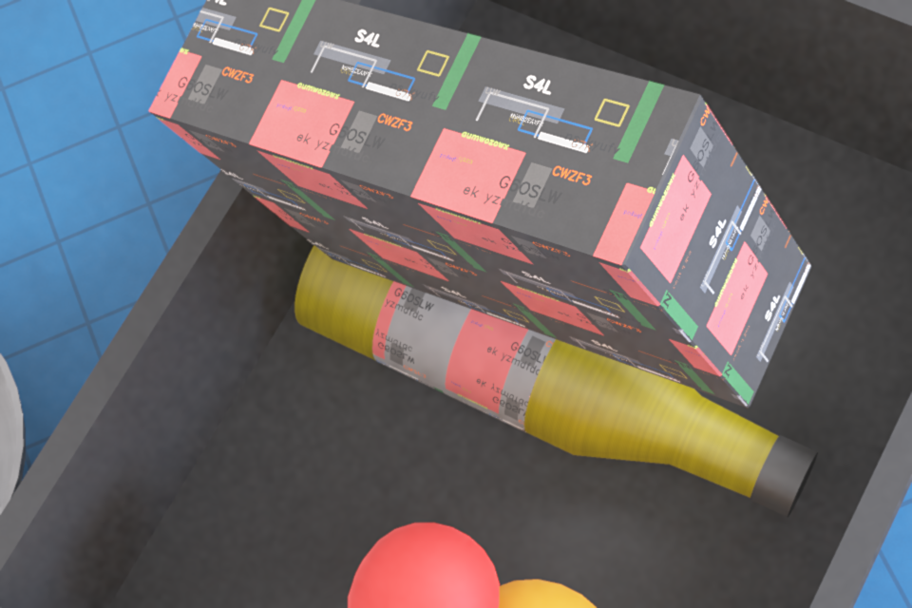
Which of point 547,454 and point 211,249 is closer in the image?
point 211,249

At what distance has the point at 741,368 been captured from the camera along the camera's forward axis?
2.185 ft

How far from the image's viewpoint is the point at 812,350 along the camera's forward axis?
81.3cm

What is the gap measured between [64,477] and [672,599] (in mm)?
261

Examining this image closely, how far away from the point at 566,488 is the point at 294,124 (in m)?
0.242

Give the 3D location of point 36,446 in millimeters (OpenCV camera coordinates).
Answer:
(-193, 65, 836)

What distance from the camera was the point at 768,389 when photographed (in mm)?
807

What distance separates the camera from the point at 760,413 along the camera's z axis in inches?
31.62

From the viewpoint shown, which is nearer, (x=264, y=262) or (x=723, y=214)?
(x=723, y=214)

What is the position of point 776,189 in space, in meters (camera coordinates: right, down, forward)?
(0.150, -0.053, 0.845)

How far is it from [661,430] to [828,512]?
3.45 inches

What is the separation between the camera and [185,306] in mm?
739

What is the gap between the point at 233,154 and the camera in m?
0.671

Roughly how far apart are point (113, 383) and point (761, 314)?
253mm

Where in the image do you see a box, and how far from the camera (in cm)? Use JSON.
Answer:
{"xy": [497, 181], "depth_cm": 59.2}

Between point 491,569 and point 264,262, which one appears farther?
point 264,262

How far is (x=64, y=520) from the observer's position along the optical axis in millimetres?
719

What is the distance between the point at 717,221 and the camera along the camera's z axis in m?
0.610
